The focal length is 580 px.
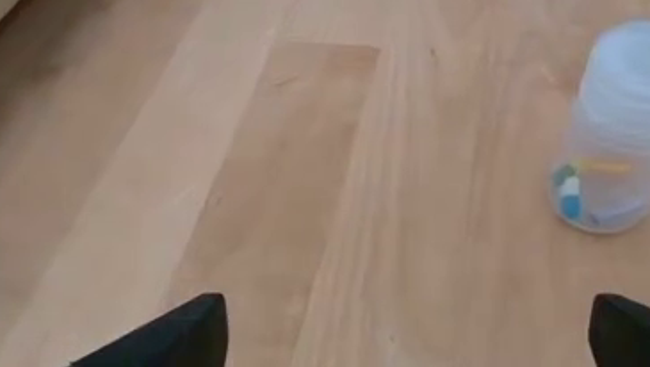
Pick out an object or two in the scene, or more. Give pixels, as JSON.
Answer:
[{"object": "clear bottle", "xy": [625, 127]}]

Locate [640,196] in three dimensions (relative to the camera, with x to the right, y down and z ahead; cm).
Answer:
(9.6, 0.4, 17.2)

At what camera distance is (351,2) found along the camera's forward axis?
0.283 metres

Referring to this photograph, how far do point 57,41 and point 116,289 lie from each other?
5.96 inches

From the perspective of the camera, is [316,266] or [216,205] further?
[216,205]

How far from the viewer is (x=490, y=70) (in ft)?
0.797

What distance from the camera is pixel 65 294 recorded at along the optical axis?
19.3 cm

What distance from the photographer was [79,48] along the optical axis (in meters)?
0.281

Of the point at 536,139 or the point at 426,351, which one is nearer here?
the point at 426,351

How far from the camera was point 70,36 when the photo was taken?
0.288 m

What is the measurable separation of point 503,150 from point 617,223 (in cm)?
5.0

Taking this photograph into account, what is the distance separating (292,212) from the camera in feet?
0.673

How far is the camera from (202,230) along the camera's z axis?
204mm

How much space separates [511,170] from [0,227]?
187 mm

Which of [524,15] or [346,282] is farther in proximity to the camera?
[524,15]

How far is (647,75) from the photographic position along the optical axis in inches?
5.79

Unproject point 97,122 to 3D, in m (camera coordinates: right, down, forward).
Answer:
(-0.095, -0.025, 0.247)

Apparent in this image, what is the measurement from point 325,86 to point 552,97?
0.093 m
